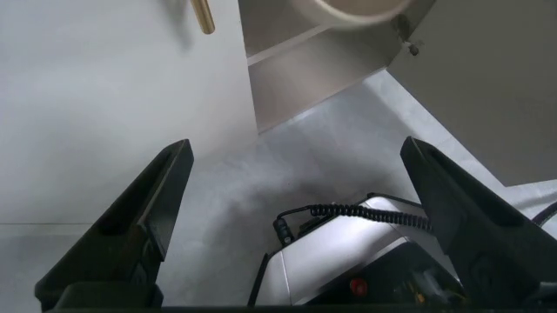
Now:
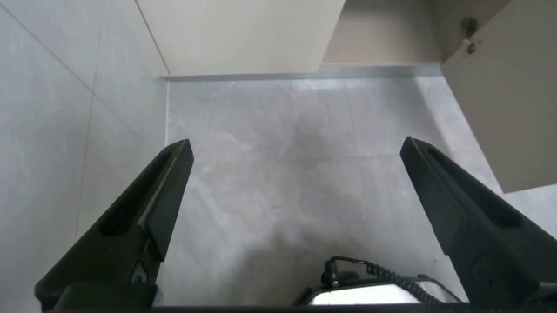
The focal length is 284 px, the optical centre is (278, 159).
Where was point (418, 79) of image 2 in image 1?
[368, 80]
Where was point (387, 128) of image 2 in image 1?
[357, 153]
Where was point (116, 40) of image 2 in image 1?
out of view
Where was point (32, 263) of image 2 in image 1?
out of view
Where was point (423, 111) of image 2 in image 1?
[387, 116]
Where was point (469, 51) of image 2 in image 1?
[413, 53]
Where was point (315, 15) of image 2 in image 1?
[221, 117]
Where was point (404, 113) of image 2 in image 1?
[368, 127]
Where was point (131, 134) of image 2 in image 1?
out of view
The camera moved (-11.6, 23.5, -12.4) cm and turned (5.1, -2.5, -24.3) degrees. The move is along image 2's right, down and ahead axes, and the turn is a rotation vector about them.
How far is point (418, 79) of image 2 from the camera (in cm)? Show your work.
In image 1: (368, 80)
Lens distortion: small
Corrected for the turn = (368, 80) rotated by (-5.1, 2.5, 24.3) degrees = (400, 151)
Shift in y = 151 - 79 = 72 px
Pixels from centre = 151 - 159 = -8 px
Depth = (focal length · move down - pixels from centre · move ahead) / shift = (284 · 23.5 - (-8) · (-12.4)) / 72 = (6674 - 99.2) / 72 = 6574.8 / 72 = 91.3 cm
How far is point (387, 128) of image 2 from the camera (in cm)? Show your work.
In image 1: (357, 153)
Lens distortion: small
Corrected for the turn = (357, 153) rotated by (-5.1, 2.5, 24.3) degrees = (361, 214)
Shift in y = 214 - 128 = 86 px
Pixels from centre = 214 - 159 = 55 px
Depth = (focal length · move down - pixels from centre · move ahead) / shift = (284 · 23.5 - 55 · (-12.4)) / 86 = (6674 - (-682)) / 86 = 7356 / 86 = 85.5 cm
